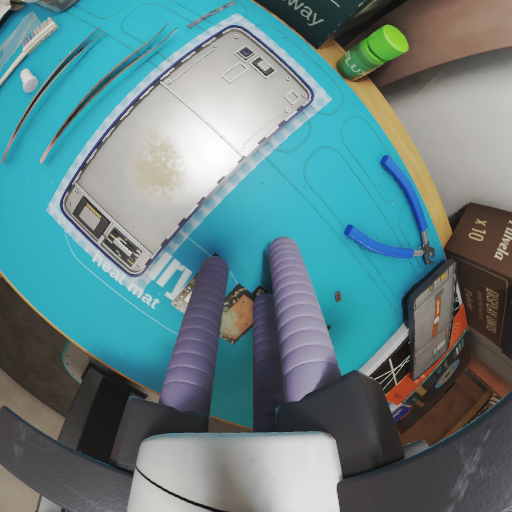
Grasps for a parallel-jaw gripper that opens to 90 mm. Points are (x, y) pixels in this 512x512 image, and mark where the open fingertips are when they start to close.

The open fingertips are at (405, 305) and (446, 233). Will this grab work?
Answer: No

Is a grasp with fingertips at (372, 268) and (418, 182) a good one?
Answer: Yes

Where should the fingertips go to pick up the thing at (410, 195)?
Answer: [[383, 269], [422, 191]]

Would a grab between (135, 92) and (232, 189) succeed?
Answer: Yes

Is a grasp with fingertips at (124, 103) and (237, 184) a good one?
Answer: Yes

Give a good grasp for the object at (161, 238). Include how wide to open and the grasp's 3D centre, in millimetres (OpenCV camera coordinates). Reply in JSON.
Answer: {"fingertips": [[130, 97], [232, 190]], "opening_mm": 90, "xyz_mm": [-45, -67, 115]}

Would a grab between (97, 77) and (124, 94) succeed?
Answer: Yes

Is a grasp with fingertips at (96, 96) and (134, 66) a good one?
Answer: No

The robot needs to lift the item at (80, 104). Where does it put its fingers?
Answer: [[90, 81], [114, 105]]

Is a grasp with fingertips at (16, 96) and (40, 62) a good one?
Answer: Yes

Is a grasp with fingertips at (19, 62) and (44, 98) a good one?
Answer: No

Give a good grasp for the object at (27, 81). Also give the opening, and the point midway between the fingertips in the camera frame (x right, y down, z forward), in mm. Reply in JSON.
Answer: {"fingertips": [[16, 99], [43, 62]], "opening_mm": 35, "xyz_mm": [-169, -130, 68]}

